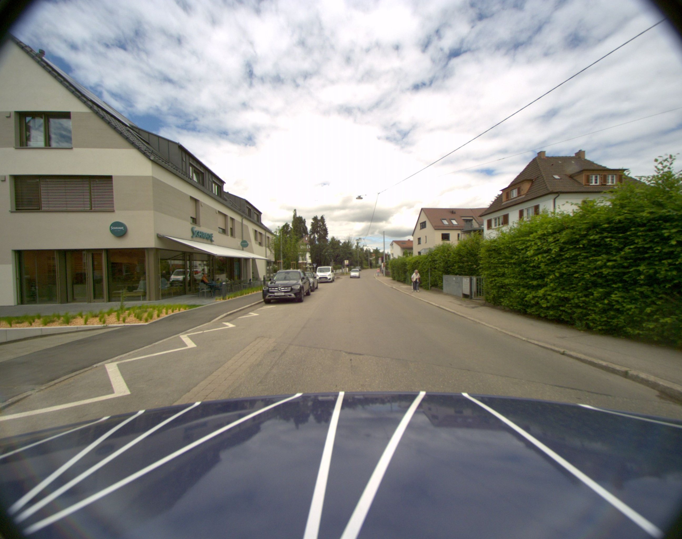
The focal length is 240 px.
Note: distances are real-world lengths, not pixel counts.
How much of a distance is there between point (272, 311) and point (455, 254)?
9997mm

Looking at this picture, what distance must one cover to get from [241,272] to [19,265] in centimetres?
1346

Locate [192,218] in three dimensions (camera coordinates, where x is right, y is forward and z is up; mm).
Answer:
(-9675, 15461, 3449)

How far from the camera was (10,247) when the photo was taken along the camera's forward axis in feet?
36.8

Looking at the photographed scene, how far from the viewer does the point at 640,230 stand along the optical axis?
4.56 metres

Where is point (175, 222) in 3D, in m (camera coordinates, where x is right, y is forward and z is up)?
(-9.32, 13.40, 2.77)

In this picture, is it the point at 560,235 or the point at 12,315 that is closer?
the point at 560,235

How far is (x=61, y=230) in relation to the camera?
11343mm

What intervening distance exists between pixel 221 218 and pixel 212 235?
2.82 meters

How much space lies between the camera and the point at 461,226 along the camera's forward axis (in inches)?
1685

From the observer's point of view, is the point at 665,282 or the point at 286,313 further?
the point at 286,313

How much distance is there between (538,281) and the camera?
7.22 metres

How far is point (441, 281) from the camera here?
14698mm

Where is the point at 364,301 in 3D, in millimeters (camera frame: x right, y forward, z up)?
(1179, 12675, -1549)

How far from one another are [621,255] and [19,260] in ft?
72.7

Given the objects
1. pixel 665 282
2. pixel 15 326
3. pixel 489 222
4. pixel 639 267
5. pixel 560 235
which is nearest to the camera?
pixel 665 282

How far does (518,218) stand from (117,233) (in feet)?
105

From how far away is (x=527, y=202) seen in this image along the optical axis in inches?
916

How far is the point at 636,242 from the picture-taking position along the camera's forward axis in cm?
461

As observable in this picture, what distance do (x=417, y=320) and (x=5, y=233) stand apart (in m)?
18.8

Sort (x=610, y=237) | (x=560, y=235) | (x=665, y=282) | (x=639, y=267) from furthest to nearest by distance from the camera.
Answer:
1. (x=560, y=235)
2. (x=610, y=237)
3. (x=639, y=267)
4. (x=665, y=282)

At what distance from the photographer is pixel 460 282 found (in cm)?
1226

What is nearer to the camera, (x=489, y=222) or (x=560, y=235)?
(x=560, y=235)
